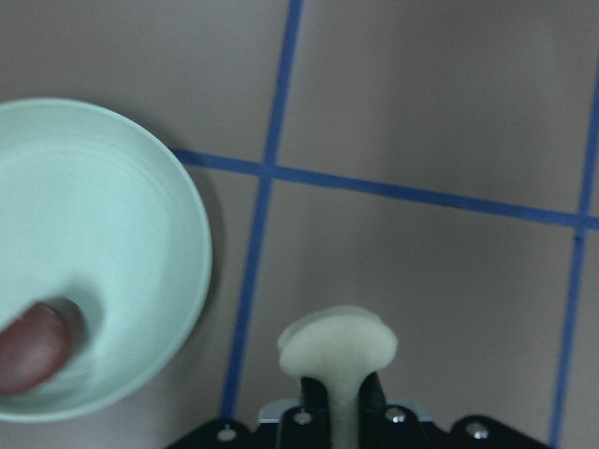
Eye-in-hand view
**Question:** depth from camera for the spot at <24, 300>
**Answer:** approximately 27.7 centimeters

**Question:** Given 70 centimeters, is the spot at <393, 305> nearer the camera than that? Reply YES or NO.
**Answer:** YES

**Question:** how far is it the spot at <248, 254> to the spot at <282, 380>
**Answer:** approximately 8.8 centimeters

